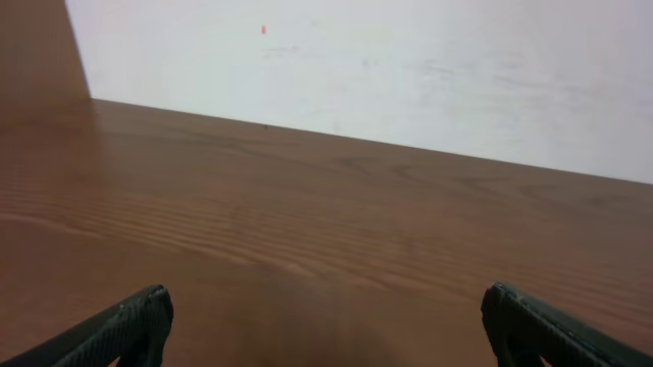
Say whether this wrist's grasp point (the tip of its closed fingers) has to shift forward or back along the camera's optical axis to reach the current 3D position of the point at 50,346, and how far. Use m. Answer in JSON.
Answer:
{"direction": "back", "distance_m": 0.034}

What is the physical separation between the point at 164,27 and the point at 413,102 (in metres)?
0.457

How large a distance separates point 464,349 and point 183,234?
0.296 m

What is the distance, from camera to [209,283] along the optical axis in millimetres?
306

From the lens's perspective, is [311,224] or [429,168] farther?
[429,168]

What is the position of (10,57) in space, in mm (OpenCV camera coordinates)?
(-502, -199, 517)

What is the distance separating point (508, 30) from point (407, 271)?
41.5 cm

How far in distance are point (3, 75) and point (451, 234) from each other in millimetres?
705

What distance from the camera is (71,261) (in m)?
0.311

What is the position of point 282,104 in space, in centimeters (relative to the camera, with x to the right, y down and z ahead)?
(-8.8, -14.8, 61.7)

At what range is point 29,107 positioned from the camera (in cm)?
55.7

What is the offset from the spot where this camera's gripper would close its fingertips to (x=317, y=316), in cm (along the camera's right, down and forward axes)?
(-0.9, 8.1, 19.2)

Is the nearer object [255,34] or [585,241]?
[585,241]

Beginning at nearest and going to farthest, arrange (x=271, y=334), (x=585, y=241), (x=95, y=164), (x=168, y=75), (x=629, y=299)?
(x=271, y=334)
(x=629, y=299)
(x=585, y=241)
(x=95, y=164)
(x=168, y=75)

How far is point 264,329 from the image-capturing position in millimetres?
272

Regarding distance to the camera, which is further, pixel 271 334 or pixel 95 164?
pixel 95 164

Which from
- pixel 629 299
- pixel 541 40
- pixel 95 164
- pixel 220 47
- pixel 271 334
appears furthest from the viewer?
pixel 220 47

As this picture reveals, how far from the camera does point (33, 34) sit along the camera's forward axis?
0.542 m

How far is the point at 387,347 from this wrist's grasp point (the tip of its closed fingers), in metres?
0.207

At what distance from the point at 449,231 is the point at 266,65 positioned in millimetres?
413

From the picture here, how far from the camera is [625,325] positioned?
1.030 ft

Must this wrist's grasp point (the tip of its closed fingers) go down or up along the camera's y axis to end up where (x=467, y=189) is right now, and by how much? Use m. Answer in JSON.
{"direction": "up", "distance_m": 0.026}

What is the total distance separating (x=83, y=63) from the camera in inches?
24.94

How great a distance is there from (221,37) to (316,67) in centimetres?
17.3

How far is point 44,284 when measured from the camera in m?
0.286

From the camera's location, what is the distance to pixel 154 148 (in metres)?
0.517

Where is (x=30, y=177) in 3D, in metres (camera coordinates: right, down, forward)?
(-0.382, -0.008, 0.418)
